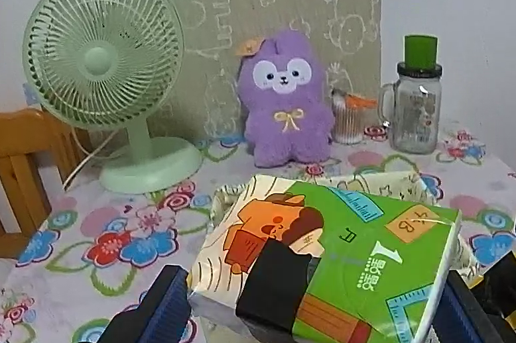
> 200 mm of clearance, enough for the purple plush toy? Reply YES or NO.
YES.
> I'd like the distance from the camera to the green desk fan. Use millimeters.
426
